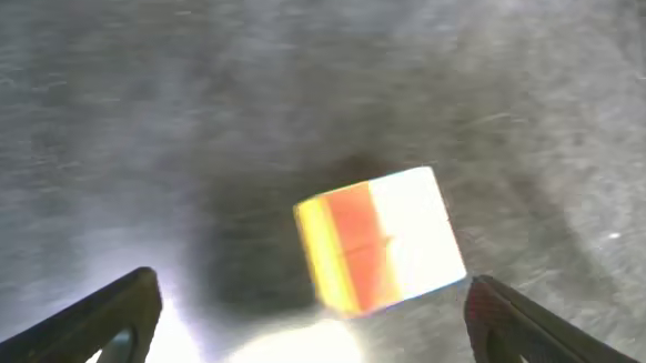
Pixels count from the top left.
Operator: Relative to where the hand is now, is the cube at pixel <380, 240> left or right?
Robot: It's right for the cube at pixel <380, 240>.
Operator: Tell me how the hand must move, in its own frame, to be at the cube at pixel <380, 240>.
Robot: Move the gripper 27 mm right, 25 mm down and 47 mm forward.
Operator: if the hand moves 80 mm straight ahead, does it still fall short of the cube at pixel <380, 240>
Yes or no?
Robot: no
